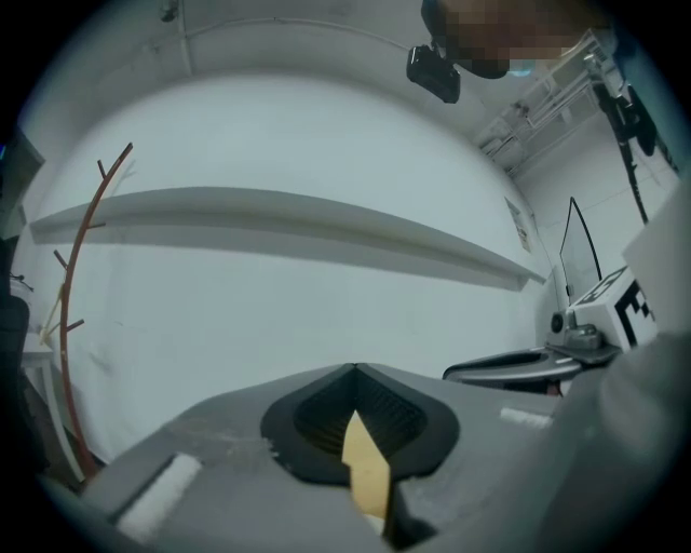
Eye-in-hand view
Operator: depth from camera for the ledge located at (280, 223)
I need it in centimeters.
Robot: 57.8 centimeters
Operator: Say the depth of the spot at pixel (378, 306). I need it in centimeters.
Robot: 61.0 centimeters
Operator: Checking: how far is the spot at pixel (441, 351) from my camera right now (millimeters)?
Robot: 642 millimeters
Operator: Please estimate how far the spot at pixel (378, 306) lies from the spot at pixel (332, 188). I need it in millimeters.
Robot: 453 millimeters
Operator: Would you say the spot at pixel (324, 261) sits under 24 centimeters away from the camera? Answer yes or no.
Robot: No
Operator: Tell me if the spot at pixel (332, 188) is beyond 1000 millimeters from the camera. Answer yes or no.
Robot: No
